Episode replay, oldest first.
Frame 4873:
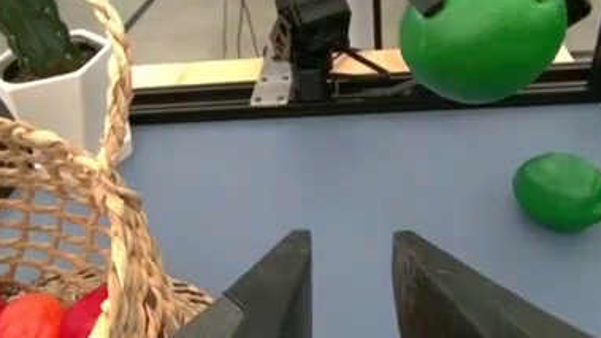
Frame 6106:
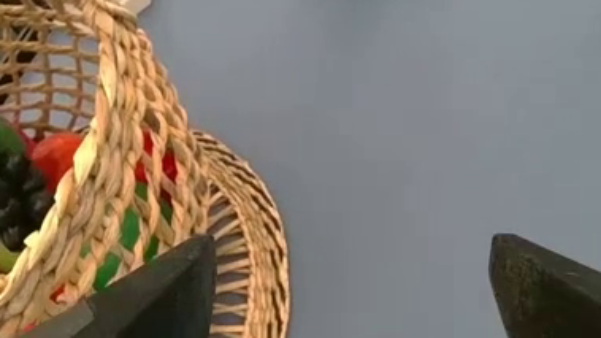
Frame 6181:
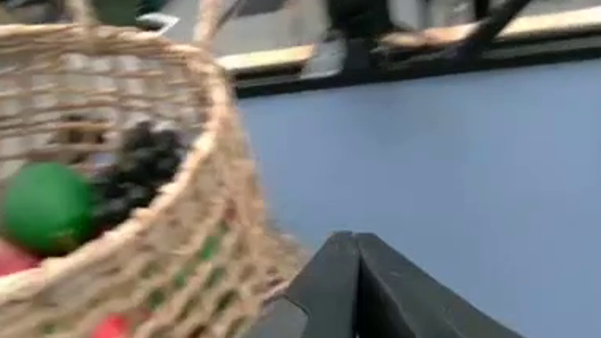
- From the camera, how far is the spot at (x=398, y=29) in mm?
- 711 mm
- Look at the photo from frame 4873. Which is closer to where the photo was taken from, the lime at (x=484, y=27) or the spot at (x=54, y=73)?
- the lime at (x=484, y=27)
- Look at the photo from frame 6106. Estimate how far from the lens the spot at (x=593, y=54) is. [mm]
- 418 mm
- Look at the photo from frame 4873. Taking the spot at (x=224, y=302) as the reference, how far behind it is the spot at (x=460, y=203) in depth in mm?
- 438 mm
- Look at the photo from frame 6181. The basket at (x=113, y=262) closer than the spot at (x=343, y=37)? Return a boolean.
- true
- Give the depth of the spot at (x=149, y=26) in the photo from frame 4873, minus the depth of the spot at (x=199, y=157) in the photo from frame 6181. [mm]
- 3056 mm
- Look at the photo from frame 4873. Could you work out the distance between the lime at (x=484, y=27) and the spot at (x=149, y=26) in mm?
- 3378 mm
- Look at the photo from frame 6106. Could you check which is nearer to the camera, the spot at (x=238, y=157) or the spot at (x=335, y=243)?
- the spot at (x=335, y=243)
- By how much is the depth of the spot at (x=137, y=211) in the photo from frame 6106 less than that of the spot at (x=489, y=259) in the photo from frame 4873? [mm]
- 212 mm
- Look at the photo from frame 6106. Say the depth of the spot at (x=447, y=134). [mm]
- 404 mm
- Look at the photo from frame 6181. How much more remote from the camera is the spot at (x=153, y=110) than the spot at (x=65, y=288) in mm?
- 209 mm
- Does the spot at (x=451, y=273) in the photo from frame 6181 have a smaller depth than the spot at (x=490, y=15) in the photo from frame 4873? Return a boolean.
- false
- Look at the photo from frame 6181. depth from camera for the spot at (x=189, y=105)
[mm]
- 357 mm
